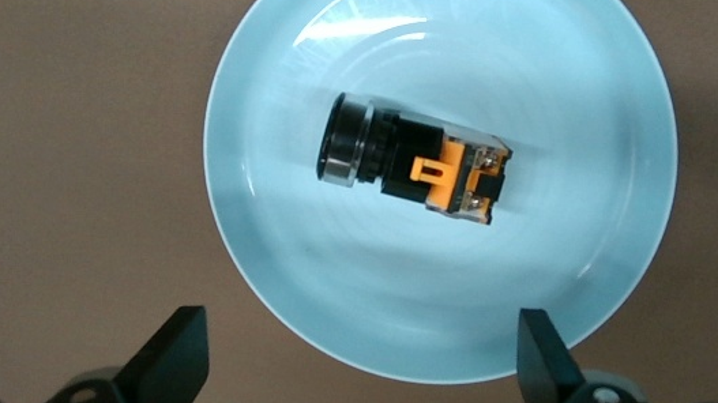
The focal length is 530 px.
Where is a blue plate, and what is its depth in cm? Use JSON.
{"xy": [465, 22], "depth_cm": 21.1}
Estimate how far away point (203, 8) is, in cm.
23.2
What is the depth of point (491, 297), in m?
0.226
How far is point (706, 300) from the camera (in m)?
0.216
